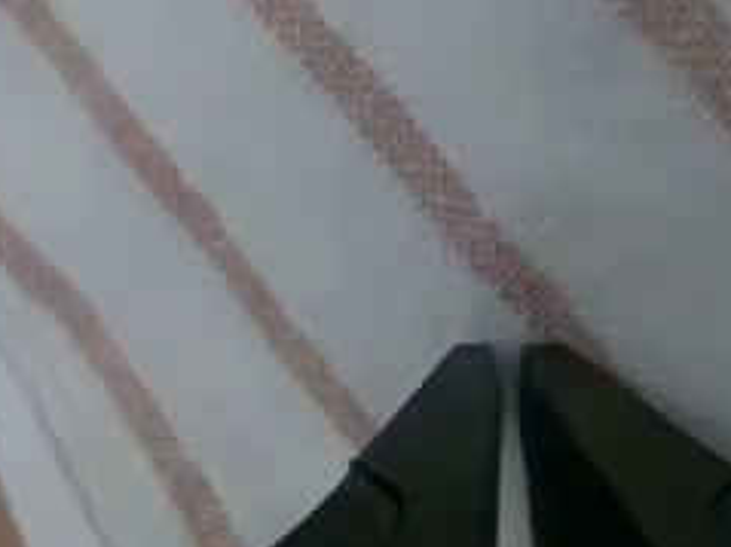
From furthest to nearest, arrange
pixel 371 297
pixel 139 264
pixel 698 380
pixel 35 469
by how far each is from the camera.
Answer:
pixel 35 469, pixel 139 264, pixel 371 297, pixel 698 380

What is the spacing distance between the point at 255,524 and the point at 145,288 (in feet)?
0.124

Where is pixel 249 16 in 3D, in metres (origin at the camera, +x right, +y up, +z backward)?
(-0.014, 0.031, -0.118)

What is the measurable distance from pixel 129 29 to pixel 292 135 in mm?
31

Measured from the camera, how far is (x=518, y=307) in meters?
0.106

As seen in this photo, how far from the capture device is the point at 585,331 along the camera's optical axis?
0.102 m

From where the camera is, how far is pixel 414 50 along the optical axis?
0.344 feet

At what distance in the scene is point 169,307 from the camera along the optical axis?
0.474 ft

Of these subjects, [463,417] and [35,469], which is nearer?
[463,417]

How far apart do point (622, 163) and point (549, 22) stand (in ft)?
0.051

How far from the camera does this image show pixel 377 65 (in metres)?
0.109

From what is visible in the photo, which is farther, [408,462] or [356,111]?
[356,111]

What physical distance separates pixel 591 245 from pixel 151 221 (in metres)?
0.068

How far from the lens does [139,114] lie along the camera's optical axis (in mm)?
137

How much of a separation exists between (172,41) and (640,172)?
0.065 meters

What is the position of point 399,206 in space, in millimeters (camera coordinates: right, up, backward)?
(4, 8, -112)

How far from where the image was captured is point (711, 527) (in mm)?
65

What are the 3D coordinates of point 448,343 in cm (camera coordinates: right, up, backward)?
(1.0, -0.8, -11.4)

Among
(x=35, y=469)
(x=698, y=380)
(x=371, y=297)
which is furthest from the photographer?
(x=35, y=469)

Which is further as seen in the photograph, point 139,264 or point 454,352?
point 139,264

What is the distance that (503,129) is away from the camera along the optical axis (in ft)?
0.331

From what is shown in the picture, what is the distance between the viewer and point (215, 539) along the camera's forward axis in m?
0.154
